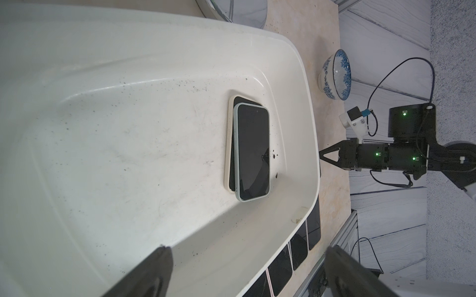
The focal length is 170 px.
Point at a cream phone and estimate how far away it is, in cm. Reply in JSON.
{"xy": [230, 144], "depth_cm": 26.3}
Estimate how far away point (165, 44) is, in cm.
15.4
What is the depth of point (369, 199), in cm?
67.8
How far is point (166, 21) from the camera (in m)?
0.13
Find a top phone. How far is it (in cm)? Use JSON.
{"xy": [252, 152], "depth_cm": 27.8}
